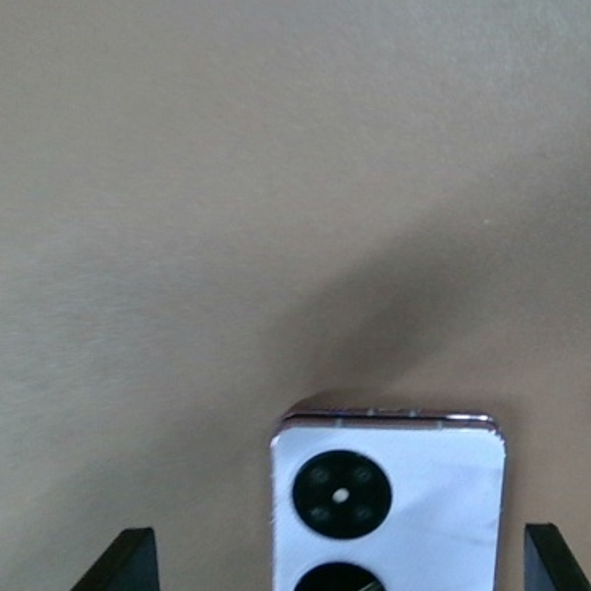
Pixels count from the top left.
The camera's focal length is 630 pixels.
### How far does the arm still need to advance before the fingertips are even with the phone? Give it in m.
0.029 m

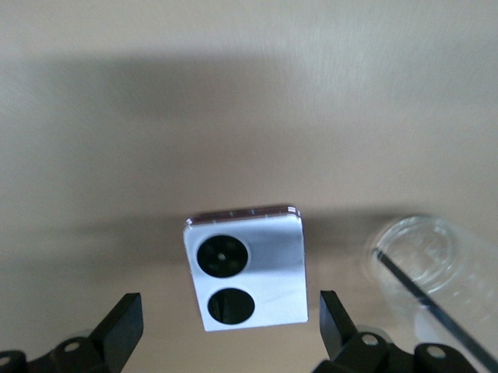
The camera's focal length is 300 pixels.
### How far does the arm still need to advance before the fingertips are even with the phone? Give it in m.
0.028 m

